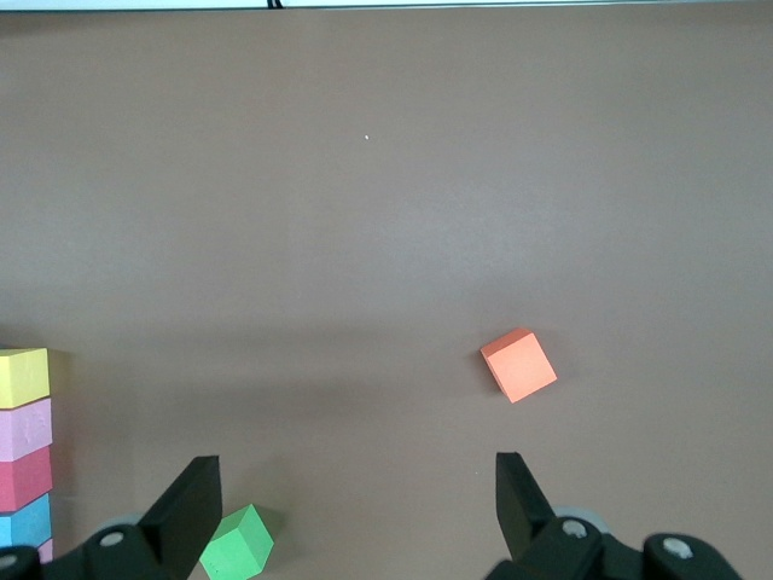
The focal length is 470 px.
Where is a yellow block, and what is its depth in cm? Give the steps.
Position in the image: (22, 365)
Opposite edges: (23, 350), (25, 404)
Apparent span = sqrt((25 - 23)^2 + (404 - 350)^2) = 54 px
Physical span ≈ 6.7 cm
Depth = focal length * physical span / apparent span = 470 * 6.7 / 54 = 58.3 cm
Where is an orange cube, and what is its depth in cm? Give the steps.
Position in the image: (519, 365)
Opposite edges: (504, 336), (533, 392)
Apparent span = sqrt((533 - 504)^2 + (392 - 336)^2) = 63 px
Physical span ≈ 7.2 cm
Depth = focal length * physical span / apparent span = 470 * 7.2 / 63 = 53.7 cm
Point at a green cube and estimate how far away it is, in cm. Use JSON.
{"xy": [239, 546], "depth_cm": 55.1}
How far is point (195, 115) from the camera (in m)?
0.588
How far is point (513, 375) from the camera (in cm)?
53.9
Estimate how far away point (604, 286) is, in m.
0.590
